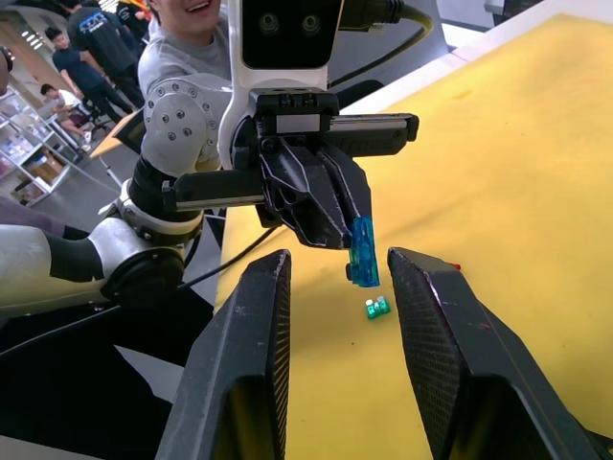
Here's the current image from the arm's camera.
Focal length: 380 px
Input: The spot at (283, 296) and the spot at (328, 132): which is further from the camera?
Output: the spot at (328, 132)
Input: The spot at (24, 310) and the small blue fuse at (362, 251): which is further from the camera?
Output: the spot at (24, 310)
Input: The spot at (98, 299) and the spot at (238, 86): which is further from the camera?
Output: the spot at (98, 299)
Input: The spot at (321, 225) and the spot at (371, 144): which is further from the camera?
Output: the spot at (371, 144)
